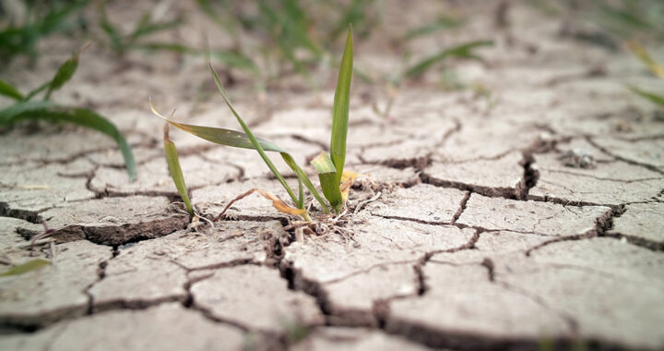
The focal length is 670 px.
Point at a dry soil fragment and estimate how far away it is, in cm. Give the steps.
Location: (372, 248)
Edge pixels: (287, 260), (473, 231)
Apparent span = sqrt((473 - 287)**2 + (260 - 231)**2) = 188 px
True span ~ 9.3 cm
Depth = focal length * true span / apparent span = 670 * 9.3 / 188 = 33.1 cm
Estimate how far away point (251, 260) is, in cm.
32.4
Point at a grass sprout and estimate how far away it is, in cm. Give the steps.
Location: (263, 146)
Edge pixels: (152, 109), (344, 151)
Apparent span = sqrt((344 - 152)**2 + (151 - 109)**2) = 197 px
True span ~ 10.2 cm
Depth = focal length * true span / apparent span = 670 * 10.2 / 197 = 34.7 cm
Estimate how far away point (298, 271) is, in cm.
31.2
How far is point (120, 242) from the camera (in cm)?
35.2
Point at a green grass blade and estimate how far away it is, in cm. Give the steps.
Location: (248, 144)
Edge pixels: (150, 102), (326, 205)
Apparent span = sqrt((326 - 150)**2 + (205 - 102)**2) = 204 px
True span ~ 10.5 cm
Depth = focal length * true span / apparent span = 670 * 10.5 / 204 = 34.5 cm
